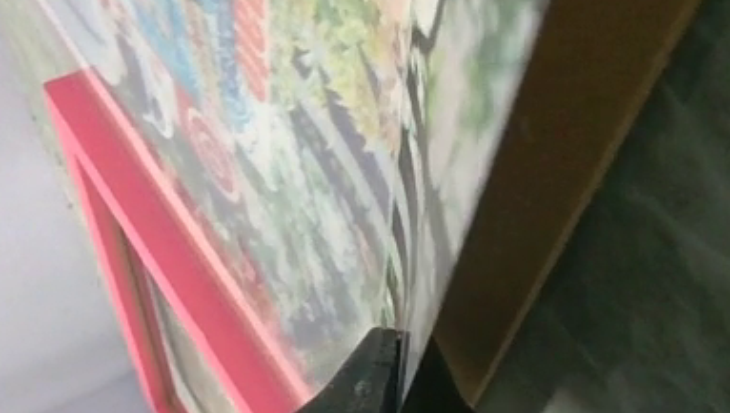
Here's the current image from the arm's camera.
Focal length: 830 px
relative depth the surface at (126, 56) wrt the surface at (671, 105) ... 0.20 m.
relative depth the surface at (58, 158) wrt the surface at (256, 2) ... 0.51 m.
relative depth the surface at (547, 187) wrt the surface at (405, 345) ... -0.03 m.
